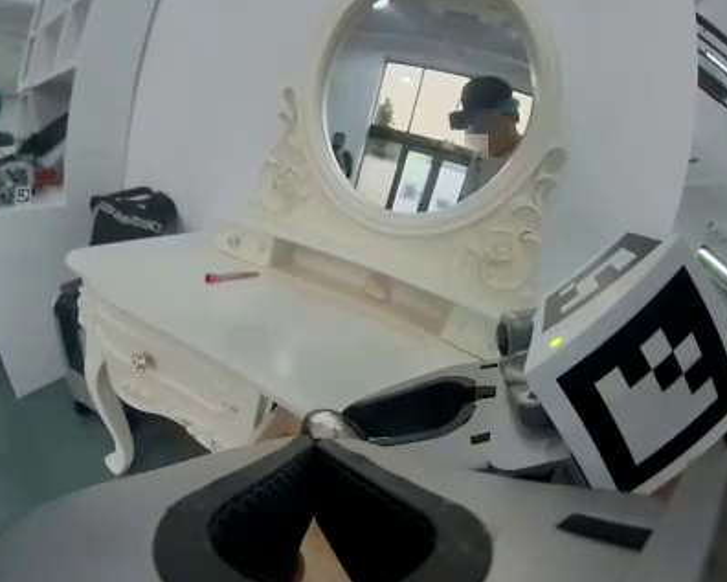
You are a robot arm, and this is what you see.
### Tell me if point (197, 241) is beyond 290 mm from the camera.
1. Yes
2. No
1

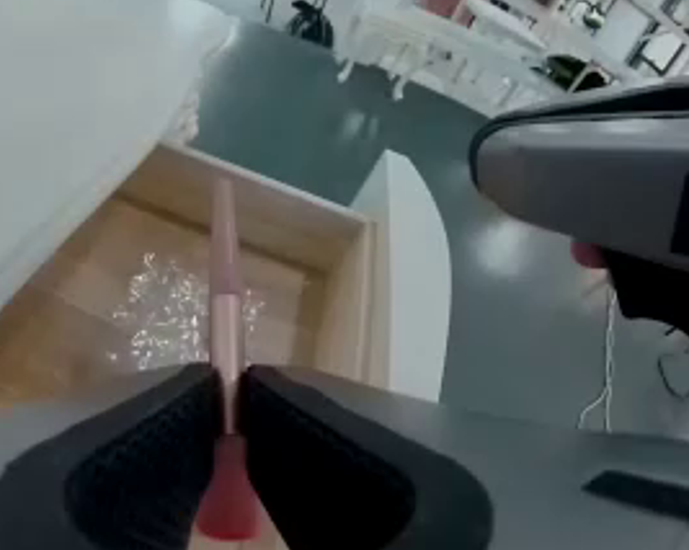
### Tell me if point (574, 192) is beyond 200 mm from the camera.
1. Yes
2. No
2

